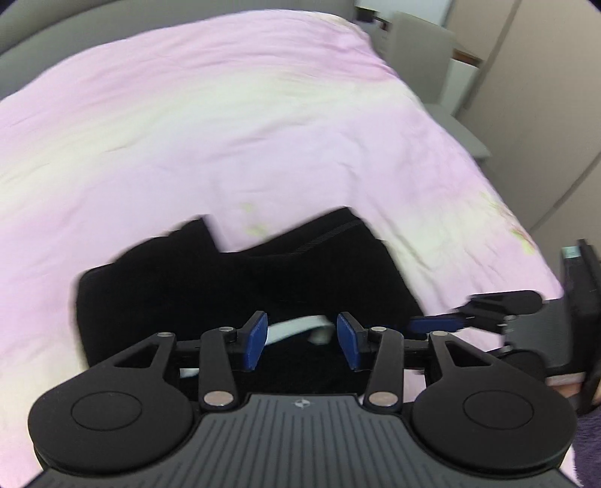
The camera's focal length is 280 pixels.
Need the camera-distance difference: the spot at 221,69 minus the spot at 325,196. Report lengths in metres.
0.106 m
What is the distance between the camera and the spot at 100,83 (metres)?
0.429 m
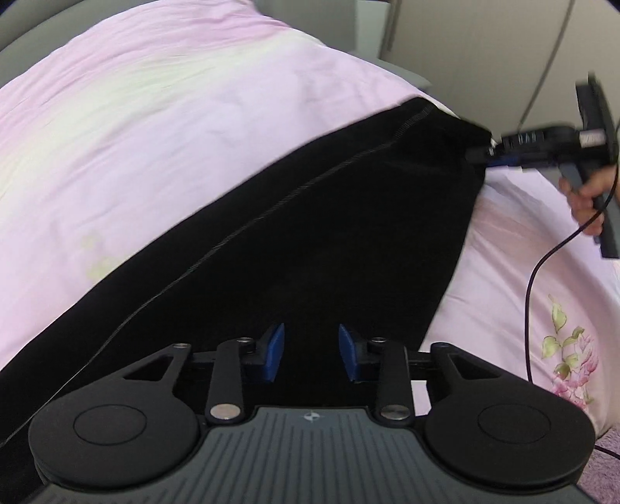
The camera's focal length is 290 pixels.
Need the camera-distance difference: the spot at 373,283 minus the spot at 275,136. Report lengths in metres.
-0.107 m
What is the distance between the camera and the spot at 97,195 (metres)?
0.267 m
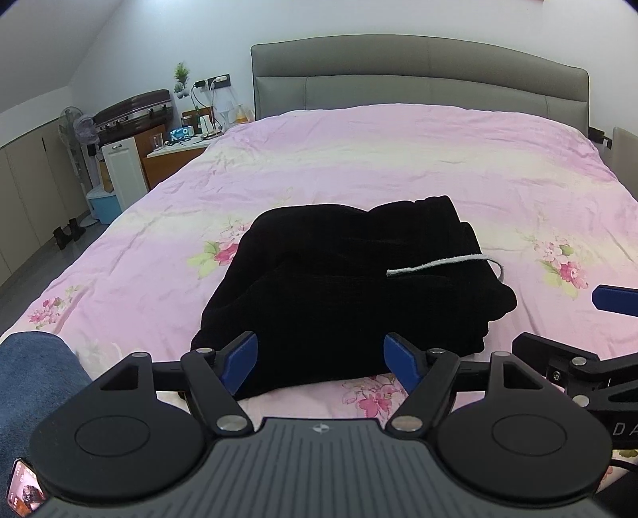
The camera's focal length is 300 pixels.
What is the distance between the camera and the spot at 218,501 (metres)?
0.036 m
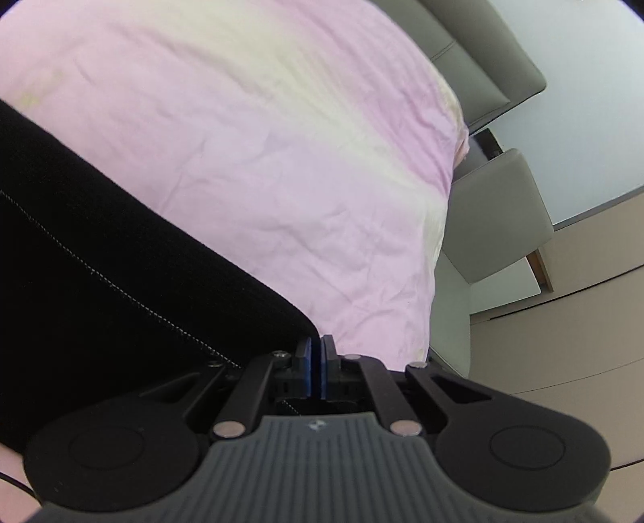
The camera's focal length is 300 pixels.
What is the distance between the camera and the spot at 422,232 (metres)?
0.478 m
